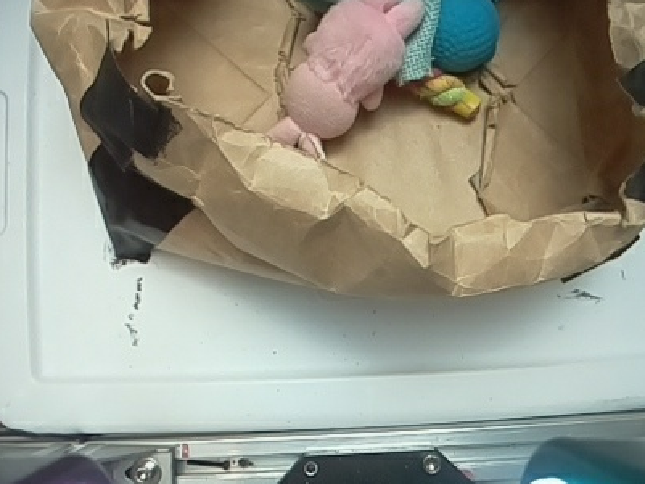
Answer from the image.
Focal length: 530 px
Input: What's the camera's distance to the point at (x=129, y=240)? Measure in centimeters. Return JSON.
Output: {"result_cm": 28.1}
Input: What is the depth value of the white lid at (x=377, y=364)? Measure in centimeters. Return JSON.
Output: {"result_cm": 27.4}
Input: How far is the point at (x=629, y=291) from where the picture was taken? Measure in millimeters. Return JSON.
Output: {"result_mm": 285}
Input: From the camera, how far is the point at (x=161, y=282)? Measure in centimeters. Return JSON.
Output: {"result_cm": 27.9}
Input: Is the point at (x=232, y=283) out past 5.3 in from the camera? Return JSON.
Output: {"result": true}
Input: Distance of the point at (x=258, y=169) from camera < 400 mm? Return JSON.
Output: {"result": true}
